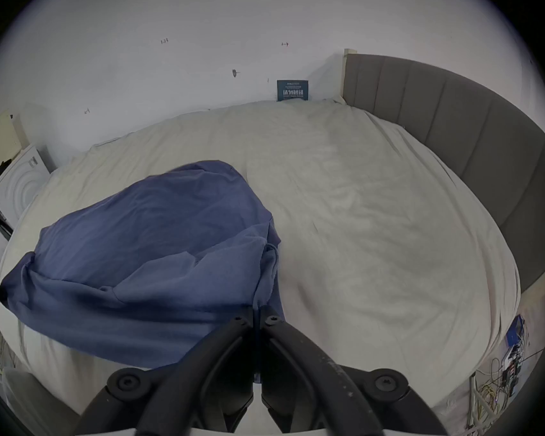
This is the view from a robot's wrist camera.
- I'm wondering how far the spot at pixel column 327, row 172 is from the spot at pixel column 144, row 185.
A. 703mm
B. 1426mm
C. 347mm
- C
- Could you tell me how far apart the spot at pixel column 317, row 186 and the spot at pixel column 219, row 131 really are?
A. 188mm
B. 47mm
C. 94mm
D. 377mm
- D
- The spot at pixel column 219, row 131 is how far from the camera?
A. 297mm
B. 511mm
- B
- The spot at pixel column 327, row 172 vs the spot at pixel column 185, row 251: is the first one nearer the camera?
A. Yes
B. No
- B
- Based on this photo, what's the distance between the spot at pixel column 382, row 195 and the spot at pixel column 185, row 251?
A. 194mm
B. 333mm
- B
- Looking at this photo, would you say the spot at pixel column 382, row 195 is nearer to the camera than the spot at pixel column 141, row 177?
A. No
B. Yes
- B
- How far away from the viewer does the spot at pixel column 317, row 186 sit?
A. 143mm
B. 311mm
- B
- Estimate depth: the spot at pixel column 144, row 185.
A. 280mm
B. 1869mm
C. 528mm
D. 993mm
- A
